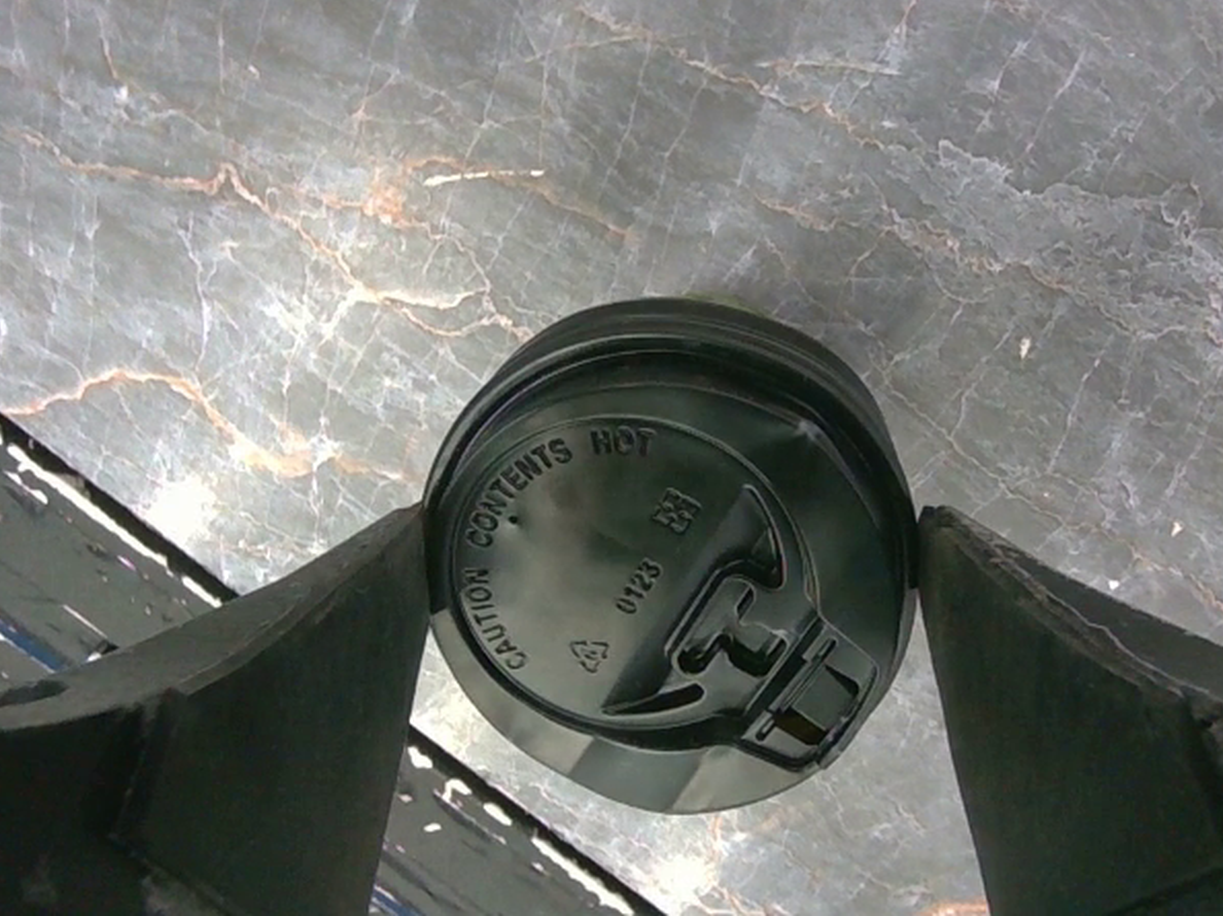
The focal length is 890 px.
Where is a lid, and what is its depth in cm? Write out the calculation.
Location: (661, 548)
Edges: (671, 299), (671, 814)
Apparent span = 814 - 299 = 515 px
Physical span ~ 8.9 cm
Depth = focal length * physical span / apparent span = 890 * 8.9 / 515 = 15.4 cm
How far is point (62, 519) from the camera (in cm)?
28.6
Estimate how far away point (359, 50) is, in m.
0.235
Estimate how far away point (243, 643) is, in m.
0.088
